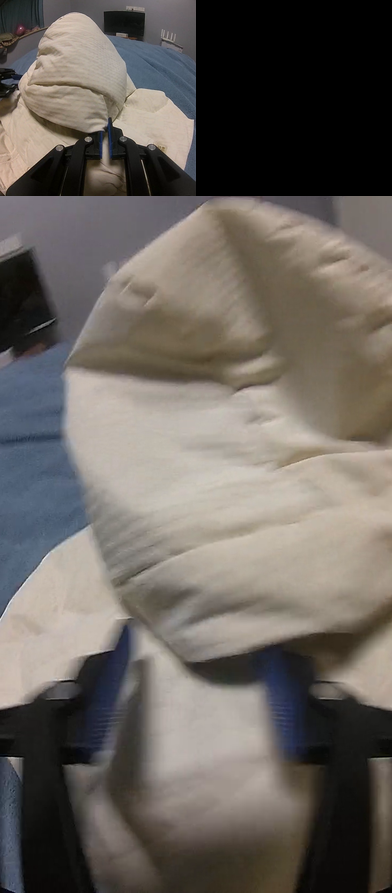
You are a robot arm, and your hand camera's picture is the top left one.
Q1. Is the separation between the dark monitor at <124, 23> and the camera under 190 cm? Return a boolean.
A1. true

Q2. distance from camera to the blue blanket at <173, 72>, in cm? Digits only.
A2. 25.9

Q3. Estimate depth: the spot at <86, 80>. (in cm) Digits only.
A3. 9.4

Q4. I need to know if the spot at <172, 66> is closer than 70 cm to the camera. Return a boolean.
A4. true

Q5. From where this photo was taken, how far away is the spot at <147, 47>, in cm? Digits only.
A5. 48.4

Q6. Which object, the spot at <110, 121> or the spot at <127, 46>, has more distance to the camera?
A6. spot at <127, 46>

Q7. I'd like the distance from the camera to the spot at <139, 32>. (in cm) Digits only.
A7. 111.1

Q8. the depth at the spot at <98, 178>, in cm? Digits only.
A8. 7.3

